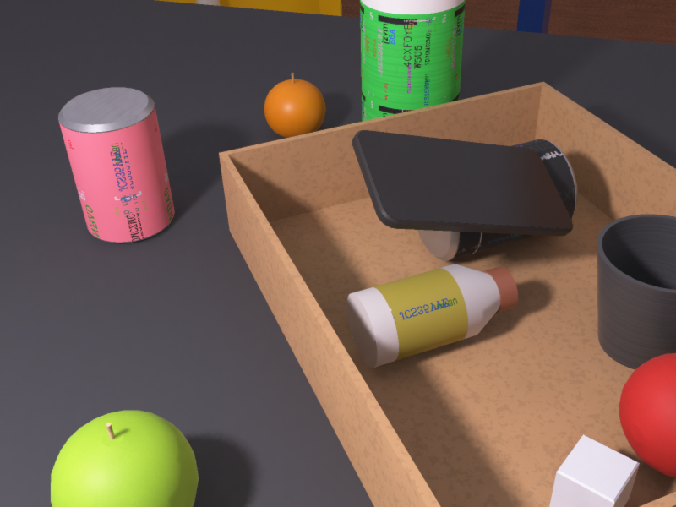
<question>Point (438, 464) or the can located at (117, 164): which one is nearer the camera? Answer in JSON.</question>
<answer>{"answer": "point (438, 464)"}</answer>
<question>I want to know how far the phone located at (459, 186) is from the camera. Measure in centimetres. Answer in JSON.</question>
<answer>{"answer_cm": 53.1}</answer>
<question>For my depth test, please say which of the block located at (594, 477) and the bottle located at (427, 311) is the farther object. Answer in JSON.</question>
<answer>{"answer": "bottle"}</answer>
<question>What is the depth value of point (121, 303)? Measure in centimetres. Answer in JSON.</question>
<answer>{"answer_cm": 59.7}</answer>
<question>Guess how far point (323, 162) is from the lens. Measure in centimetres. Answer in JSON.</question>
<answer>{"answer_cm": 66.1}</answer>
<question>Find the distance between point (335, 116) and the camera. Measure in centimetres. Answer in JSON.</question>
<answer>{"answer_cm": 83.5}</answer>
<question>Please give distance of the can located at (117, 164) from the block located at (594, 477). Measure in centimetres. Answer in JSON.</question>
<answer>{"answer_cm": 40.7}</answer>
<question>Along the viewing direction, how far away is point (347, 420)? Measure in centimetres. Answer in JSON.</question>
<answer>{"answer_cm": 45.3}</answer>
